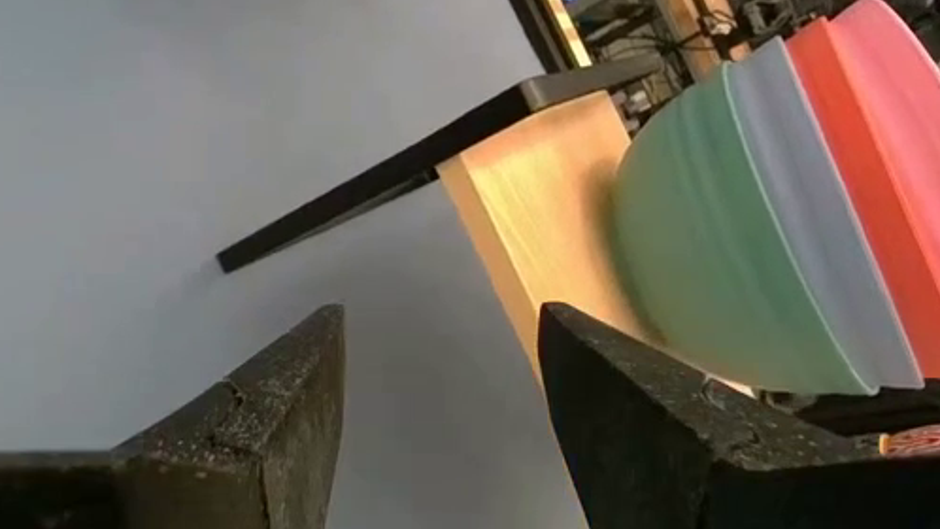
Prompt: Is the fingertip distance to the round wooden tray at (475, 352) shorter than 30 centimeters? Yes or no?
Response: I can't find the round wooden tray in this picture.

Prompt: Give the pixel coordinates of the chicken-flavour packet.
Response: There isn't a chicken-flavour packet in this view.

